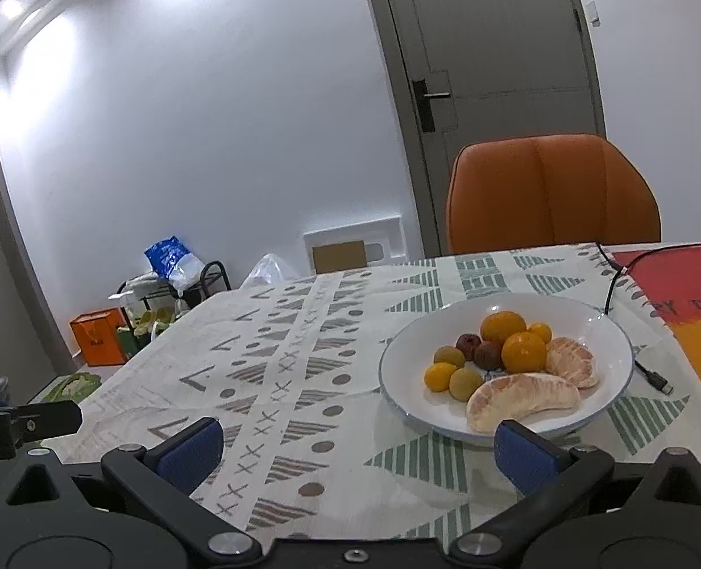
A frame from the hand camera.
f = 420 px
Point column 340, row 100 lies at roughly 5.6 feet from the camera.
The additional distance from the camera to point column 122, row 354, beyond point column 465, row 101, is 2.2 feet.
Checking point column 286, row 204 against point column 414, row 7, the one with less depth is point column 414, row 7.
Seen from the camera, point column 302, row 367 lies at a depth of 1.4 feet.
